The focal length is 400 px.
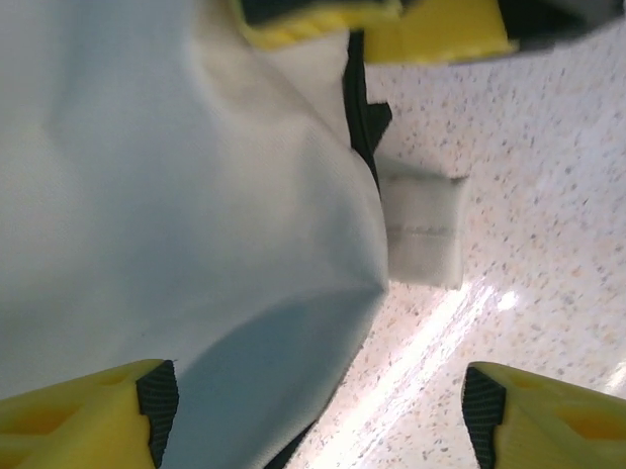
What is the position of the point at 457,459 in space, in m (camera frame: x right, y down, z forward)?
(0.079, 0.123, 0.213)

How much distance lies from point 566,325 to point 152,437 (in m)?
0.23

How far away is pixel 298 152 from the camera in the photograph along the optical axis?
134mm

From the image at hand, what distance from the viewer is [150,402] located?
0.267 feet

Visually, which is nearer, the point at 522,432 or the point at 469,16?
the point at 522,432

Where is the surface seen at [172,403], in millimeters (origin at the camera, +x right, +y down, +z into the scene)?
(-34, 41, 93)

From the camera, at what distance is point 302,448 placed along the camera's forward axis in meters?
0.20

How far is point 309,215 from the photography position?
0.461 feet

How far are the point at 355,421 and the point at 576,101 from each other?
0.23 meters

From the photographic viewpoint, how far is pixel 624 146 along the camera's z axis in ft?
0.79

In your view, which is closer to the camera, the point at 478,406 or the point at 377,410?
the point at 478,406

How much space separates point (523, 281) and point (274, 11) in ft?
0.67

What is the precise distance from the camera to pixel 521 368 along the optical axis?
222 millimetres

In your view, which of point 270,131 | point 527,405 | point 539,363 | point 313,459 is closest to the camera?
point 527,405

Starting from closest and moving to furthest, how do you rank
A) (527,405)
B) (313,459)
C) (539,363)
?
1. (527,405)
2. (313,459)
3. (539,363)

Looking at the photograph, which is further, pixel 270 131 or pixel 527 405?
pixel 270 131

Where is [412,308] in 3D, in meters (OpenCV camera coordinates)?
(0.054, 0.040, 0.213)

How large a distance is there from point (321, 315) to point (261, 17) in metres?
0.10

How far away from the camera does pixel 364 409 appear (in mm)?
206

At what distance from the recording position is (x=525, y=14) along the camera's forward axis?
0.397 feet

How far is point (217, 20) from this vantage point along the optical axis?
0.399 ft

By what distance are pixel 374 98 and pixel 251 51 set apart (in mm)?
102

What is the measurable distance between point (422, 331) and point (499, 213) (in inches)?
3.17
